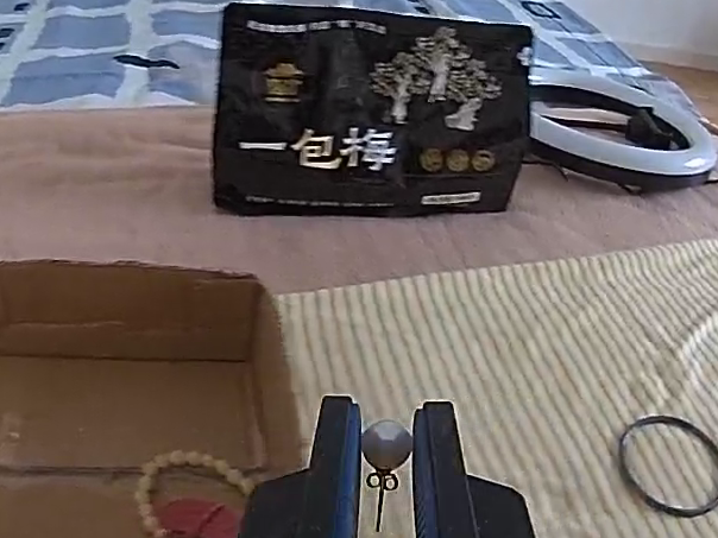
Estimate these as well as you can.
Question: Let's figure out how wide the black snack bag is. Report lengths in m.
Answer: 0.148m.

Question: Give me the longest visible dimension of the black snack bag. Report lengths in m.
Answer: 0.232m.

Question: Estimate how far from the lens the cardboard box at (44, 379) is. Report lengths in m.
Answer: 0.357m.

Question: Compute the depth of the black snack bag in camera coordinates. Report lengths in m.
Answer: 0.517m.

